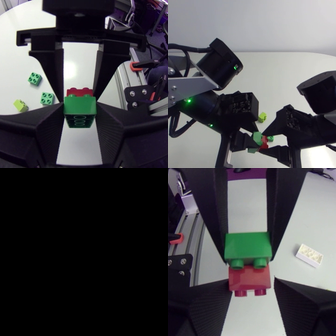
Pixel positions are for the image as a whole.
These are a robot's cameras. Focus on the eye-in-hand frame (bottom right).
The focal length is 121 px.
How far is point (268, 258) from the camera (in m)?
0.08
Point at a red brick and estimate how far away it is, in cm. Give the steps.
Position in the image: (249, 281)
Edge pixels: (228, 281), (270, 279)
Size in the image = sqrt((270 - 228)^2 + (281 - 279)^2) = 42 px
True size ≈ 3.1 cm
Distance from the camera = focal length * true size / size in the image = 121 * 3.1 / 42 = 8.9 cm
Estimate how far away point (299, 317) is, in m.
0.07
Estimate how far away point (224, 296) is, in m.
0.10
